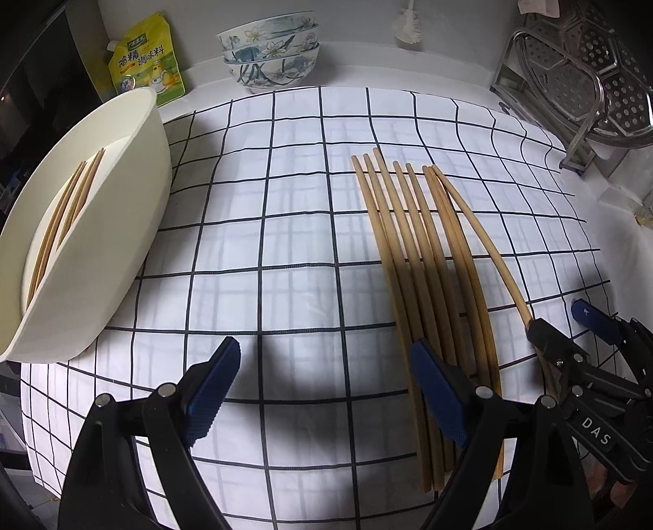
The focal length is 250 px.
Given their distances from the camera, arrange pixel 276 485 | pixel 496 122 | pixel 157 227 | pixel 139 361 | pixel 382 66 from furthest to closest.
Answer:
1. pixel 382 66
2. pixel 496 122
3. pixel 157 227
4. pixel 139 361
5. pixel 276 485

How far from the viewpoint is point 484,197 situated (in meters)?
0.18

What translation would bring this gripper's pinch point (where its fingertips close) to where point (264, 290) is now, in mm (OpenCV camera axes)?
(-37, -24, 14)

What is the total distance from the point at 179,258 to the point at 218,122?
0.511 feet

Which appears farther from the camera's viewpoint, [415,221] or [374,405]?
[415,221]

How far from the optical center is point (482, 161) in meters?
0.20

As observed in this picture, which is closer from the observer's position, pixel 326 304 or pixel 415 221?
pixel 326 304

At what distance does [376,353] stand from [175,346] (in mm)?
120

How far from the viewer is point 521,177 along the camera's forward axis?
0.19 meters

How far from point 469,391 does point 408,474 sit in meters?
0.08

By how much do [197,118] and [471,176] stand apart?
285mm

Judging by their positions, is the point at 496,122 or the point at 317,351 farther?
the point at 496,122

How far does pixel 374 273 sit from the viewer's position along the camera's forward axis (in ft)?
0.49

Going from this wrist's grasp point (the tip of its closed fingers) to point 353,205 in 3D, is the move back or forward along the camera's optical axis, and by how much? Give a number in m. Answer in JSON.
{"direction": "forward", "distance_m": 0.040}

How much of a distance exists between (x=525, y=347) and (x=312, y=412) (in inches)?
5.78

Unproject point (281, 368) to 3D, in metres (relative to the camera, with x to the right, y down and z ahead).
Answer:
(-0.024, 0.051, 0.127)

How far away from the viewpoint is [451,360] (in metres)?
0.12

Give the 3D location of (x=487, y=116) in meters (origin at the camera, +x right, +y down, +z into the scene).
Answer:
(0.176, -0.172, 0.190)

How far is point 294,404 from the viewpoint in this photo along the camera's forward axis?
0.12 meters

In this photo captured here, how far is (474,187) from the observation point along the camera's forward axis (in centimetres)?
18.1

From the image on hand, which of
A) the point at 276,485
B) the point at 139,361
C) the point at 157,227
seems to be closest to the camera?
the point at 276,485

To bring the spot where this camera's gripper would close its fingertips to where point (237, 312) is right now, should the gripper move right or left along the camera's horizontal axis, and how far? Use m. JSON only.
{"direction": "left", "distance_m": 0.052}

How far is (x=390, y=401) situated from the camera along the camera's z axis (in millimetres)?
119

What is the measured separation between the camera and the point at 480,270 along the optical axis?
0.492ft

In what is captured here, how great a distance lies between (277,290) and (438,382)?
0.10m

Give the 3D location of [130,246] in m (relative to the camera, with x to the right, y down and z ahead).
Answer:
(-0.125, -0.017, 0.123)

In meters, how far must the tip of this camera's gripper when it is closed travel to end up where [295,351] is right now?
0.02
